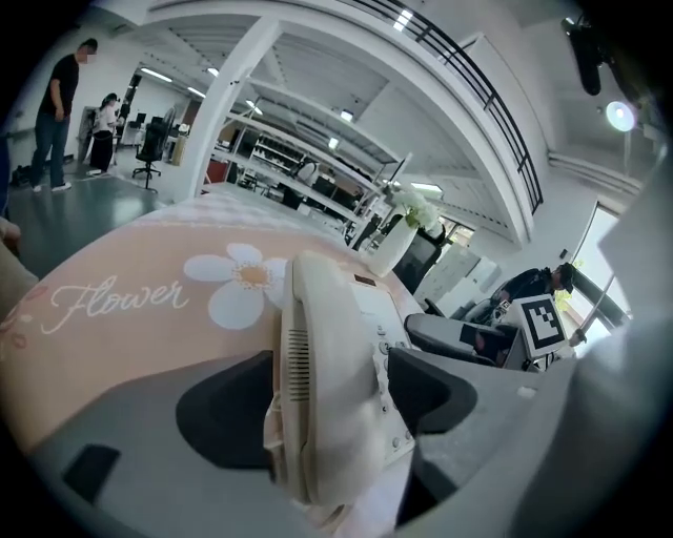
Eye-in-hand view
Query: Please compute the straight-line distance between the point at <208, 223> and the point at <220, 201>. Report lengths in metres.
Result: 0.16 m
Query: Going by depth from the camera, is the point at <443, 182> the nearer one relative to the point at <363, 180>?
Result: No
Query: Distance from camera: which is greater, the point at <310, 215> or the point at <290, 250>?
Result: The point at <310, 215>
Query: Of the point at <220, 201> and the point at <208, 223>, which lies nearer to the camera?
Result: The point at <208, 223>
